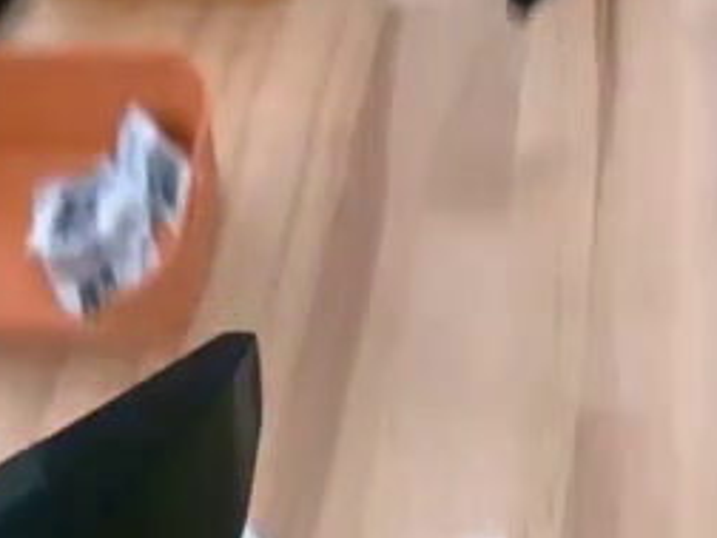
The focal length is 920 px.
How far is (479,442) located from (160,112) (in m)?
0.24

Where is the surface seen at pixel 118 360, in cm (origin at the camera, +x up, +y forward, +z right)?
(-4.4, 46.9, -11.8)

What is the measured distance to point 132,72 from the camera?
47.8 cm

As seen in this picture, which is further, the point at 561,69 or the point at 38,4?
the point at 38,4

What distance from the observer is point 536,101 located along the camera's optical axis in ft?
1.74

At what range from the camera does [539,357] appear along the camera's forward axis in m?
0.45

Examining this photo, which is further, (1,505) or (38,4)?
(38,4)

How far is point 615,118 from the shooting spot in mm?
518

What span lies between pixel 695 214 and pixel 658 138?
54 millimetres

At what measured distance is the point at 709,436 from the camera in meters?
0.42

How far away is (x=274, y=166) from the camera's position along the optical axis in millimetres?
522

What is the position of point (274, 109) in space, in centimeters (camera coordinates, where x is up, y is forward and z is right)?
(9.4, 54.5, -4.8)

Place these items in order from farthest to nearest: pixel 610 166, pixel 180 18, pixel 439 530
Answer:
pixel 180 18
pixel 610 166
pixel 439 530

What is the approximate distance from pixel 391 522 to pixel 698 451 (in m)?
0.14

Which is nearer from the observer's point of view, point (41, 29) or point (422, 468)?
point (422, 468)

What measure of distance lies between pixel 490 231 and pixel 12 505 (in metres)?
0.43

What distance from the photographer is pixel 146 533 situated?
75 millimetres

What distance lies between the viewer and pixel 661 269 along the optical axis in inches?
18.33

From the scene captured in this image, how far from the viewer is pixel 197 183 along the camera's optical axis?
43.5 cm

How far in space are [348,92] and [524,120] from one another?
0.348 feet

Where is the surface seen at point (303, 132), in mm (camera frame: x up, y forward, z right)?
(79, 534, -31)

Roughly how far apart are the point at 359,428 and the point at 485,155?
173 mm

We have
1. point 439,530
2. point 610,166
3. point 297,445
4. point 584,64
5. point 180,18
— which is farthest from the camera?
point 180,18
